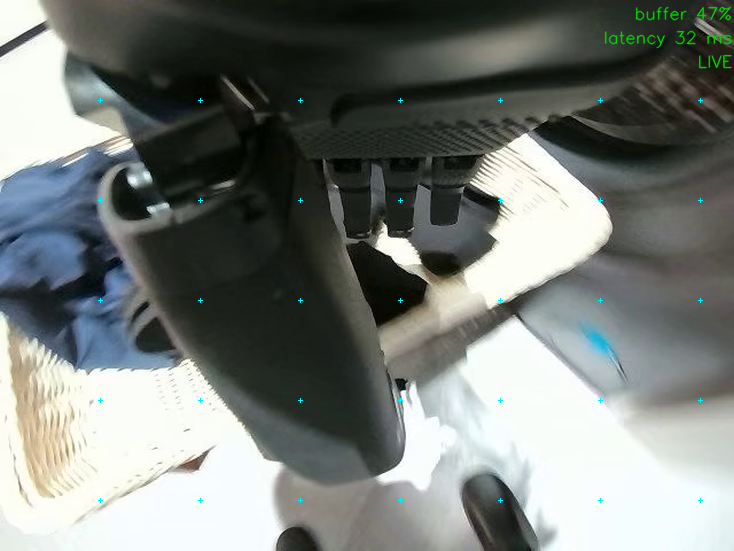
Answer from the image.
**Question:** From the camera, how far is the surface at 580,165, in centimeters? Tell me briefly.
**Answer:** Close to 32.1cm.

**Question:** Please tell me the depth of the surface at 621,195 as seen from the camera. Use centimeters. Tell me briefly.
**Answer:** Estimated at 31.5cm.

